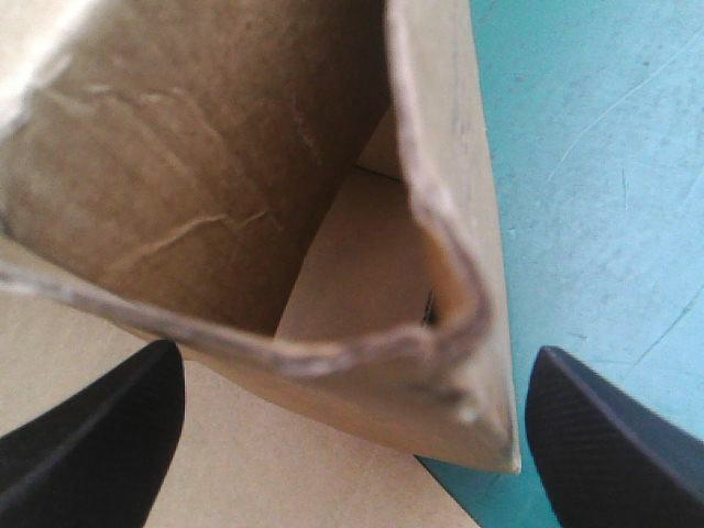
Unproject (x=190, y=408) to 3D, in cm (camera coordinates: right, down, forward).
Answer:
(-7.2, 7.7, 24.7)

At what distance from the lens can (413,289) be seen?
23.2 cm

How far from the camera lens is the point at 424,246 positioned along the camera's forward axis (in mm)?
235

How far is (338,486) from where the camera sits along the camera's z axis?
0.215m

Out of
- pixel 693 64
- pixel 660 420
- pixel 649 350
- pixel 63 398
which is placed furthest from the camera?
pixel 63 398

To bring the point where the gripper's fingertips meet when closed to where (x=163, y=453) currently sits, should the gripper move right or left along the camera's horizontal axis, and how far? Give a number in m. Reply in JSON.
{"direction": "left", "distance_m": 0.039}

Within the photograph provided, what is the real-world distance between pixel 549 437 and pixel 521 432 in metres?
0.100

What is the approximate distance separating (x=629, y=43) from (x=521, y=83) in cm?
4.7

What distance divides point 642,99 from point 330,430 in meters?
0.188

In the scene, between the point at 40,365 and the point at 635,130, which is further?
the point at 40,365

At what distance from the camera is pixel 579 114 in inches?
9.26

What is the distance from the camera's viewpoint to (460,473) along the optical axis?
203mm

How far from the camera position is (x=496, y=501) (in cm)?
19.7

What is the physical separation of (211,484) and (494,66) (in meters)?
0.225

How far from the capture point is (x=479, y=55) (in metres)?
0.261

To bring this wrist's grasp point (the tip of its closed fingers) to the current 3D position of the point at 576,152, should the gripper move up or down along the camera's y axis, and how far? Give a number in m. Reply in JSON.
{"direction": "up", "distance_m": 0.068}

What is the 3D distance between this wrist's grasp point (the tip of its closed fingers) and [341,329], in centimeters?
11.4

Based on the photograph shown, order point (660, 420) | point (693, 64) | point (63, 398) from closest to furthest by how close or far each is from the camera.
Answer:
point (660, 420)
point (693, 64)
point (63, 398)

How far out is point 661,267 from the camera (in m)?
0.205

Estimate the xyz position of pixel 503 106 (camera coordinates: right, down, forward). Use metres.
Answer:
(0.070, -0.060, 0.248)

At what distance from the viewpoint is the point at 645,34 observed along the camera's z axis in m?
0.237

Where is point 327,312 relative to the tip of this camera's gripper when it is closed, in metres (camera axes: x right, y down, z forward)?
(-0.012, 0.001, 0.119)

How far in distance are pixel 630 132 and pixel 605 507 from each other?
178 mm

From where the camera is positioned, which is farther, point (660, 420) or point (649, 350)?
point (649, 350)

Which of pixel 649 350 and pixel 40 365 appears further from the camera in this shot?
pixel 40 365

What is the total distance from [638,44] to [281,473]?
237 mm

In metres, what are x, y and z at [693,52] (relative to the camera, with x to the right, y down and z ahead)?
(0.143, -0.078, 0.228)
